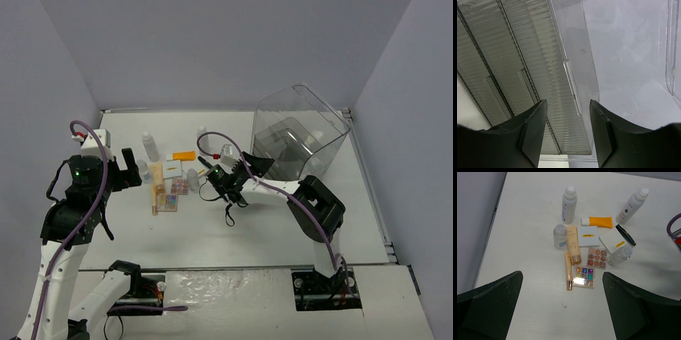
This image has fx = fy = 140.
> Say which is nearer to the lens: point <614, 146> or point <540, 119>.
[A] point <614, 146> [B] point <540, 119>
[A] point <614, 146>
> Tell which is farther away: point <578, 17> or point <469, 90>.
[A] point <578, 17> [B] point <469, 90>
[A] point <578, 17>
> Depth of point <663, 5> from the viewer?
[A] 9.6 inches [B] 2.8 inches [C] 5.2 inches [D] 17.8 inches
[A] 9.6 inches
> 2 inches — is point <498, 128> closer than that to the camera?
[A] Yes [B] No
[B] No
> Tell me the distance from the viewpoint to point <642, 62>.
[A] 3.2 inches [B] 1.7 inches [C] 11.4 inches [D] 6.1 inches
[C] 11.4 inches
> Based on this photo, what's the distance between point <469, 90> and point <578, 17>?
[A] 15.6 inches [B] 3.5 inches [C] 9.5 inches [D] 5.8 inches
[C] 9.5 inches
